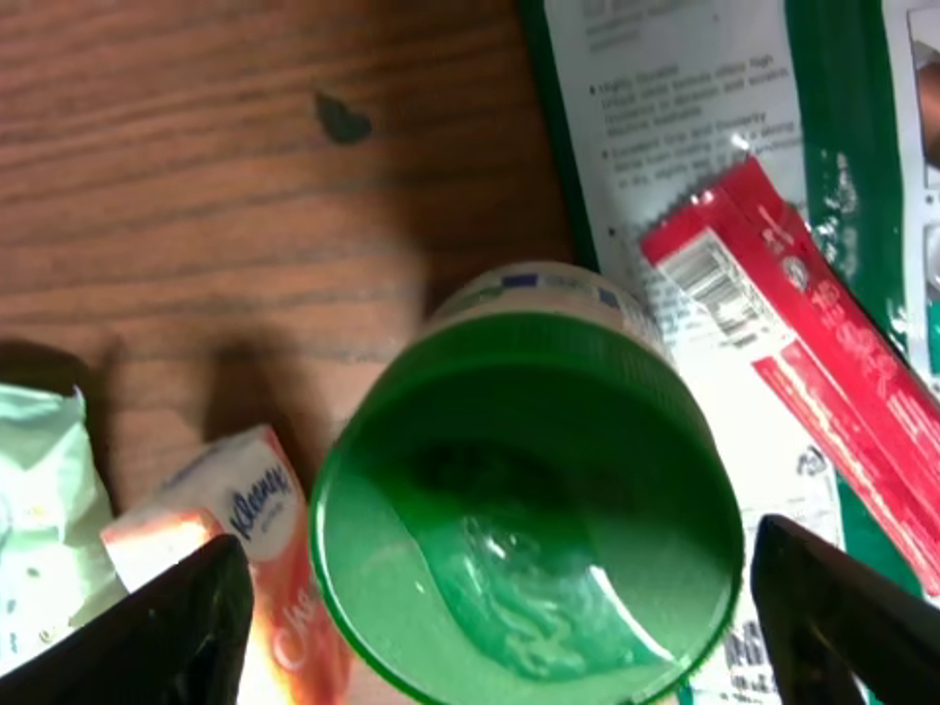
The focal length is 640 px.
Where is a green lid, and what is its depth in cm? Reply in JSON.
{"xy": [521, 519], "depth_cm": 9.0}
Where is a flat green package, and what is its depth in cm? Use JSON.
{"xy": [805, 196], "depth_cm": 14.6}
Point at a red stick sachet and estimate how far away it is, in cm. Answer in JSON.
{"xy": [845, 373], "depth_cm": 14.9}
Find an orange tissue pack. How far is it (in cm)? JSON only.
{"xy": [288, 584], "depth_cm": 15.5}
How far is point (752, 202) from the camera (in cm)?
14.7
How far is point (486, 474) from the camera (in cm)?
8.9
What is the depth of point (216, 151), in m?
0.165
